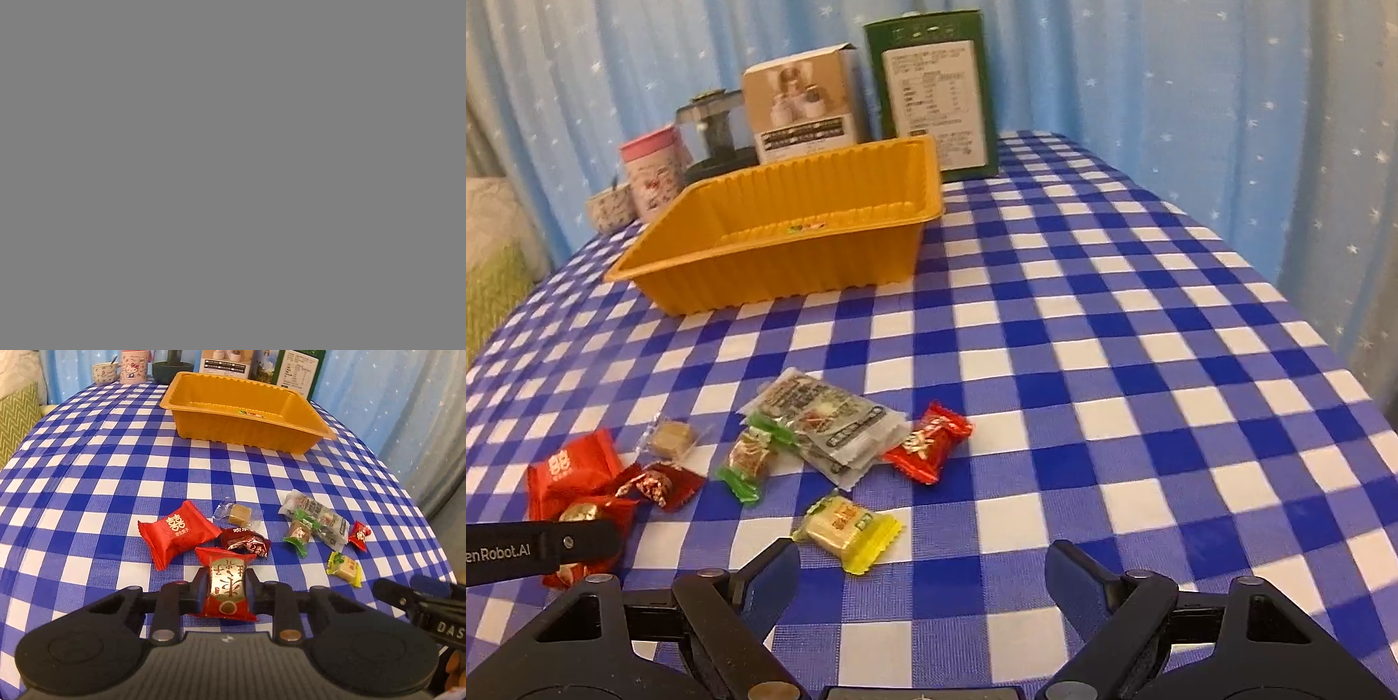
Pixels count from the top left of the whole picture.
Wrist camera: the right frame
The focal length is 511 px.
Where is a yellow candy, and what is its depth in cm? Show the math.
Pixel: (849, 530)
Edges: (811, 506), (883, 553)
Size in pixels = sqrt((883 - 811)^2 + (553 - 506)^2) = 86 px
Actual size ≈ 3.7 cm
Depth = focal length * actual size / size in pixels = 511 * 3.7 / 86 = 22.0 cm
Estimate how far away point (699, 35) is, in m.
0.687
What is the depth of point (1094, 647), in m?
0.067
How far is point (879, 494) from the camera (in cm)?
23.0
